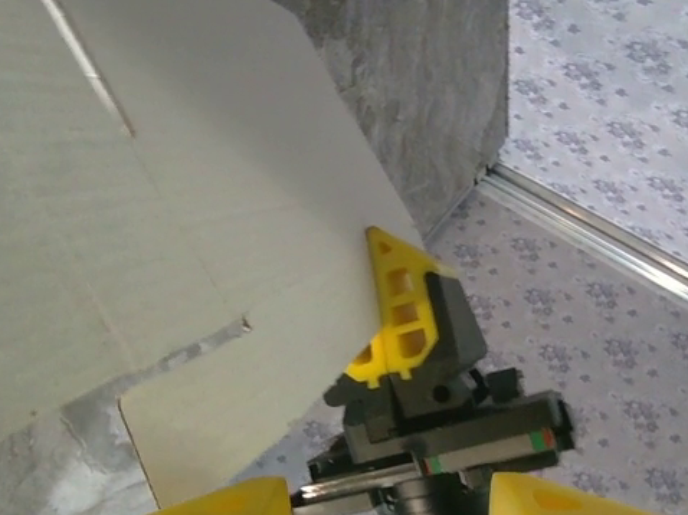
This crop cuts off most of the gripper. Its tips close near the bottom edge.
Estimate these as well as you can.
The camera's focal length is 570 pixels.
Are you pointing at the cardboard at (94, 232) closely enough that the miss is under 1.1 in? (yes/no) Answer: No.
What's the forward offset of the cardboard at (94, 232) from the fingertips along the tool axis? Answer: About 2.3 cm.
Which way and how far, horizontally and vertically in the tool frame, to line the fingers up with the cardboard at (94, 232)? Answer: Left by 5.1 cm; up by 3.9 cm.
